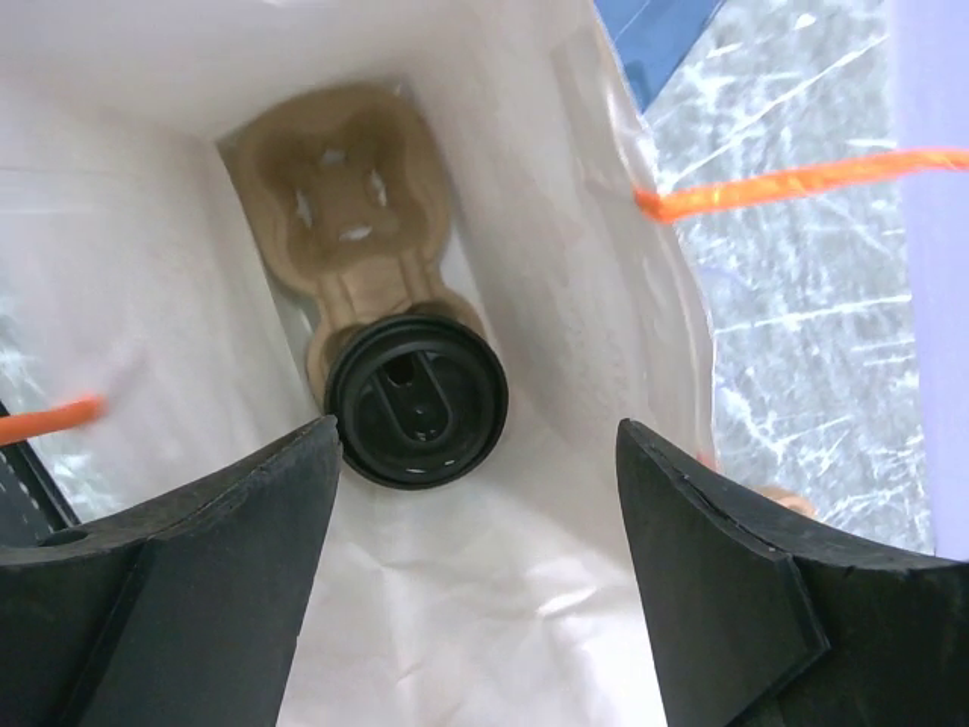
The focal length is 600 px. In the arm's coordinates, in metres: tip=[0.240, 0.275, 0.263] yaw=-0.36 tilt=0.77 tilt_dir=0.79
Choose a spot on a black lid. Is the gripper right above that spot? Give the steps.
Black lid: pixel (415, 385)
Going straight down, the gripper lands at: (377, 350)
Offset right in the picture ≈ 0.017 m
Offset up in the picture ≈ -0.018 m
Picture right, in the arm's axes = (cos(yaw), sin(yaw)) = (cos(-0.36), sin(-0.36)) = (0.936, -0.352)
Picture up, in the arm's axes = (-sin(yaw), cos(yaw)) = (0.352, 0.936)
Move = offset right * picture right + offset up * picture up = 0.017 * (0.936, -0.352) + (-0.018) * (0.352, 0.936) = (0.010, -0.023) m
Goal = tip + move = (0.240, 0.275) + (0.010, -0.023) = (0.250, 0.252) m
Length of the move = sqrt(0.010^2 + (-0.023)^2) = 0.025 m
Lined up (within 0.02 m)? 0.025 >= 0.02, so no
